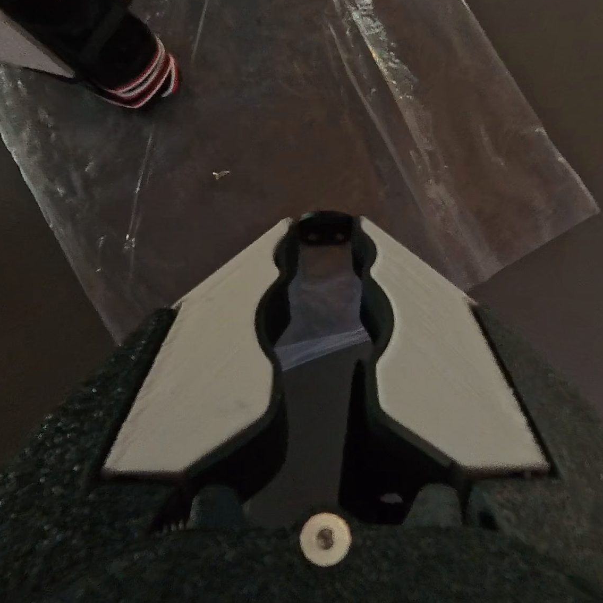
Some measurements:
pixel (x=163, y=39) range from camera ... 160 mm.
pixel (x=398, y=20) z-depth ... 154 mm.
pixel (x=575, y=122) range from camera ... 148 mm.
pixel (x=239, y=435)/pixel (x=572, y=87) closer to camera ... Pixel (x=239, y=435).
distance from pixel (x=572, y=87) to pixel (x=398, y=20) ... 71 mm.
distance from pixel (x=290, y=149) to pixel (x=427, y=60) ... 63 mm.
